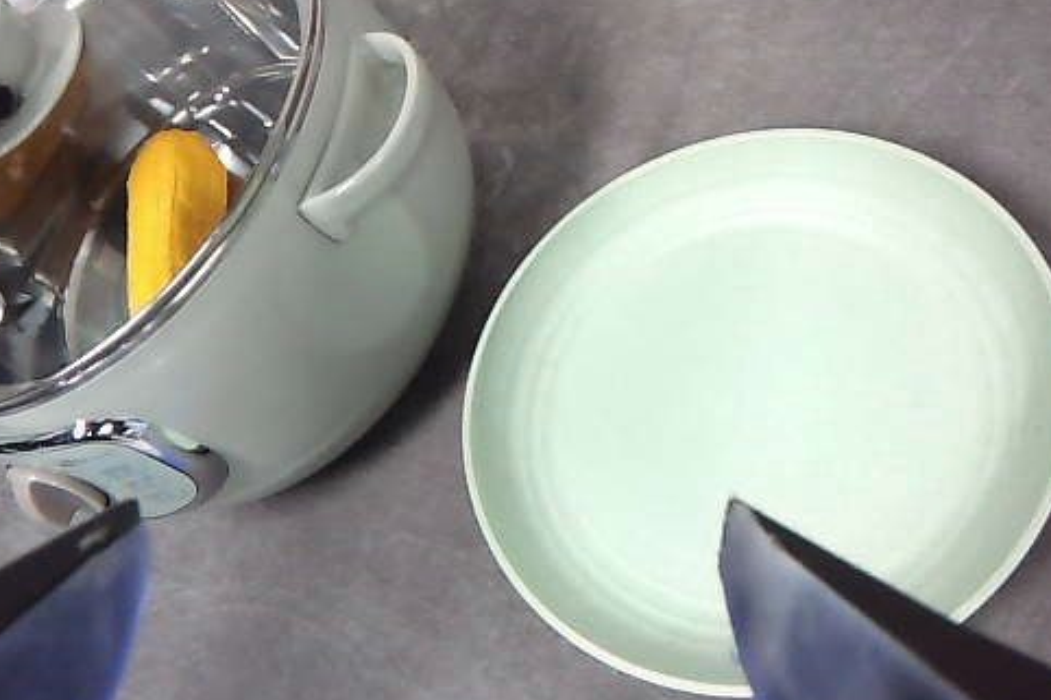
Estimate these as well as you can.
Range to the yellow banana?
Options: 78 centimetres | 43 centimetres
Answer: 43 centimetres
